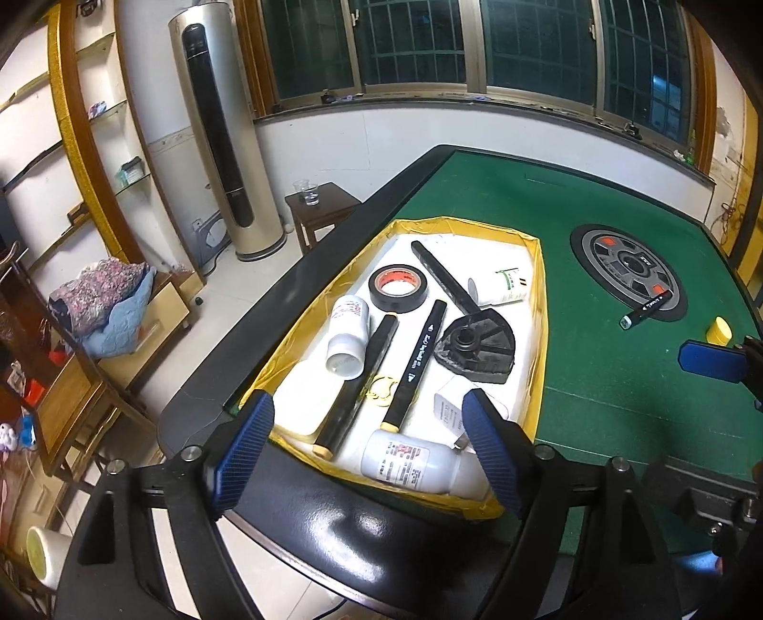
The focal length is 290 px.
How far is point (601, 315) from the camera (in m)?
0.232
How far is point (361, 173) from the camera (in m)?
1.459
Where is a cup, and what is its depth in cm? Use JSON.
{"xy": [308, 190], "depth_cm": 110.5}
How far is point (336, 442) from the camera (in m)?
0.174
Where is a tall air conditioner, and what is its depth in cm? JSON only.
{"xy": [234, 132], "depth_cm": 118.9}
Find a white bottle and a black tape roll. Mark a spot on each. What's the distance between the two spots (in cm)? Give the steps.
White bottle: pixel (404, 461), depth ≈ 14.6 cm
Black tape roll: pixel (401, 304), depth ≈ 26.3 cm
Offset across the image ≈ 9.0 cm
Depth offset = 26.3 - 14.6 = 11.7 cm
Total distance = √(offset across the image² + depth offset²) = √(9.0² + 11.7²) = 14.8 cm
